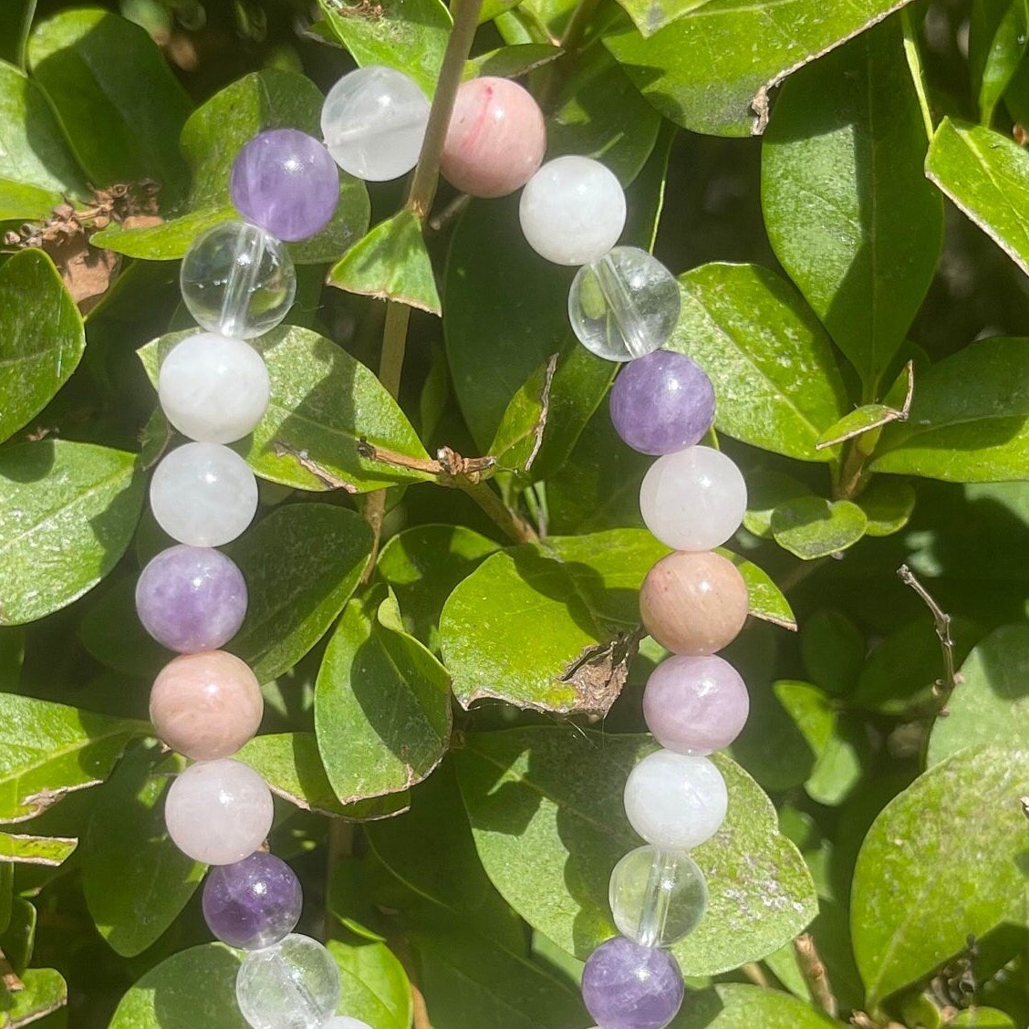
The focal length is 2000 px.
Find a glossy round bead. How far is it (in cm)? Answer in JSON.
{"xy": [493, 138], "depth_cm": 14.8}
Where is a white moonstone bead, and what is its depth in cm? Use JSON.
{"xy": [213, 388], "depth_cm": 14.9}
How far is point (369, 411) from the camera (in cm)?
15.6
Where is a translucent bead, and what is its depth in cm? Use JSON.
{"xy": [237, 280], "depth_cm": 14.9}
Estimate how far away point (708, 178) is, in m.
0.18
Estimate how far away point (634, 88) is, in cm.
15.7
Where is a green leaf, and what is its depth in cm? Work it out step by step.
Position in the image: (855, 195)
Edges: (829, 432), (846, 47)
Size in the image = √((846 − 829)² + (432 − 47)²) = 385 px
Physical size ≈ 3.1 cm
Depth = focal length × physical size / size in the image = 2000 × 3.1 / 385 = 16.1 cm
